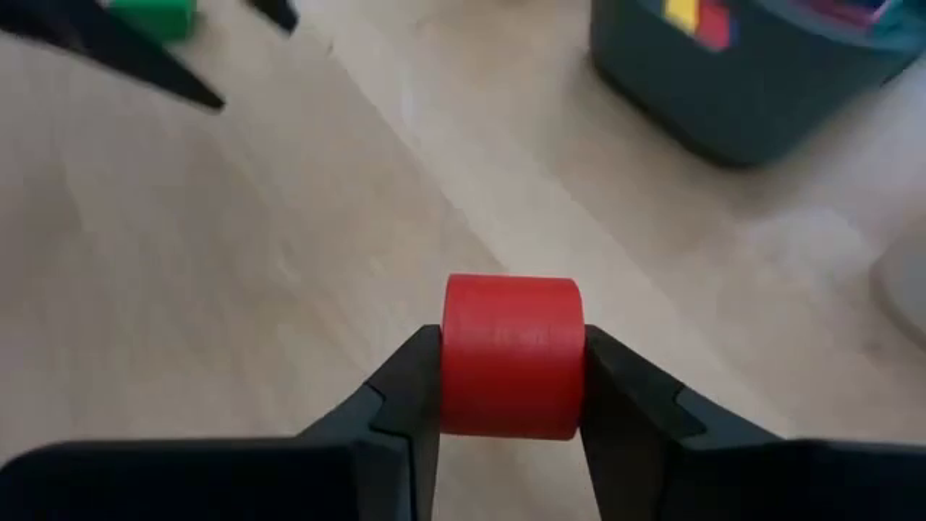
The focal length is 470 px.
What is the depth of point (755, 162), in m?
0.213
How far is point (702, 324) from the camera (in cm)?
18.3
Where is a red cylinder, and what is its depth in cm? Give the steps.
Position in the image: (512, 342)
Opposite edges: (509, 435), (516, 278)
Span in pixels = √((516 − 509)² + (435 − 278)²) = 157 px
Real span ≈ 3.4 cm
Depth = focal length × real span / span in pixels = 470 × 3.4 / 157 = 10.2 cm
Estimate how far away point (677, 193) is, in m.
0.213
